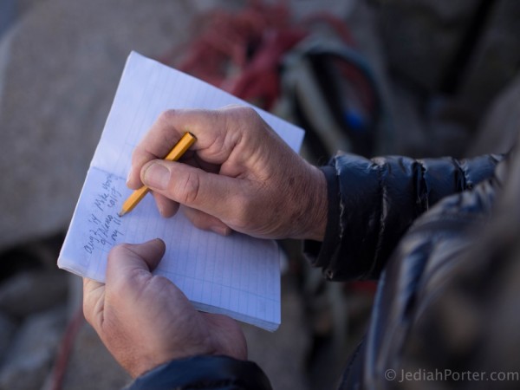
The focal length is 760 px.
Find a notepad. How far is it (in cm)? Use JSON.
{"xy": [188, 247], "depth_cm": 52.4}
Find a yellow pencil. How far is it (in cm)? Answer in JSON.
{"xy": [169, 157], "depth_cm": 51.6}
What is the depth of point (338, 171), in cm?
55.4
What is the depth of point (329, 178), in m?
0.55
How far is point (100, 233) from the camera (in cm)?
49.9
